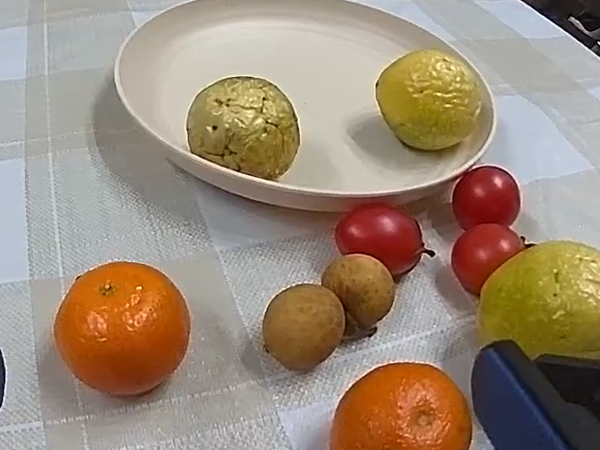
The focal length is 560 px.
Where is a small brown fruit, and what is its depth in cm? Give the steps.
Location: (304, 320)
Edges: (277, 360), (328, 289)
Size in the image = √((328 − 277)² + (360 − 289)²) = 87 px
True size ≈ 3.3 cm
Distance = focal length × true size ÷ size in the image = 560 × 3.3 ÷ 87 = 21.2 cm
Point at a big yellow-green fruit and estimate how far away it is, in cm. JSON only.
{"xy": [559, 299], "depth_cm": 17.7}
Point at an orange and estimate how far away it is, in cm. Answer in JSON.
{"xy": [400, 427], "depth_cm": 15.8}
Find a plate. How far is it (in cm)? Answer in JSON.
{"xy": [320, 47], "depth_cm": 40.2}
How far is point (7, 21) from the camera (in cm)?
42.9
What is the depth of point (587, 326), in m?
0.170
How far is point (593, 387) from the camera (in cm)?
14.5
